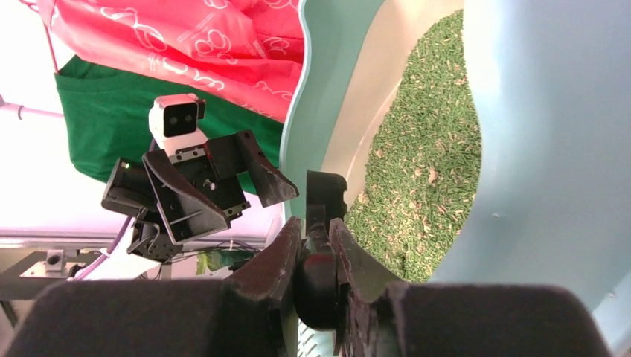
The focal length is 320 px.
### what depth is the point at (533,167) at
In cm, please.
In camera coordinates, the point at (533,167) has a depth of 10.1 centimetres.

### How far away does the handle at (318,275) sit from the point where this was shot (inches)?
The range from the camera to the handle at (318,275) is 4.1 inches.

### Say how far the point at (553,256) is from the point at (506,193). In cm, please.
The distance of the point at (553,256) from the point at (506,193) is about 3.4 centimetres.

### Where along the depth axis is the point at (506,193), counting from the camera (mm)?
The camera is separated from the point at (506,193) by 107 millimetres.

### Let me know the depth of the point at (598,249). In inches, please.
From the lens, the point at (598,249) is about 4.6 inches away.

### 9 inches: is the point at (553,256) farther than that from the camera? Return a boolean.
False

